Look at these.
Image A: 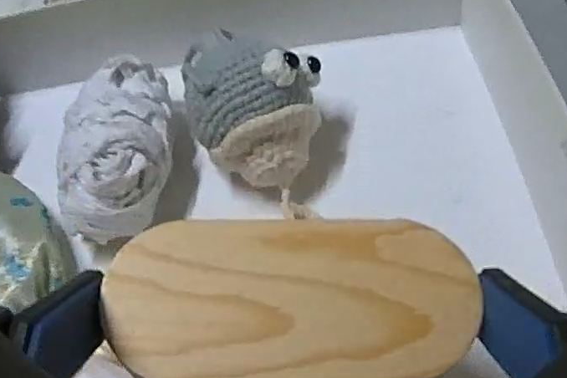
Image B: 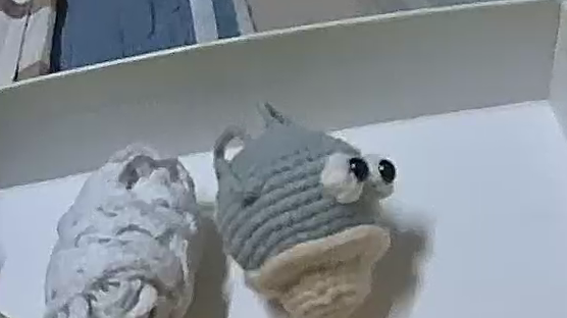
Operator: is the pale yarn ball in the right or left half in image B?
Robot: Left.
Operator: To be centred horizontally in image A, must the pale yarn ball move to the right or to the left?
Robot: Right.
